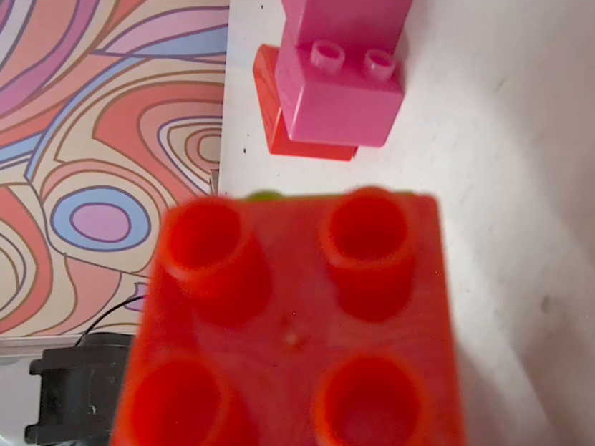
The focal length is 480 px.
Q: Estimate, in the real 3D scene, the distance from the spot at pixel 559,406 to the spot at pixel 11,215. In centimetres, please. Answer in JSON.
A: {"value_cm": 70.8}
Q: closer to camera: the spot at pixel 331,49 or the spot at pixel 16,430? Answer in JSON.
A: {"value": "spot at pixel 331,49"}
Q: What's the camera's distance to the spot at pixel 357,28 (centimetres)? Answer in JSON.
A: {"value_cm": 15.1}
Q: What's the length of the vector from the spot at pixel 16,430 to the spot at pixel 331,49 (centimetres)? Answer in JSON.
A: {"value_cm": 37.5}
Q: What's the camera depth reading for the spot at pixel 561,245 (centimetres)? Answer in JSON.
A: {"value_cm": 8.6}
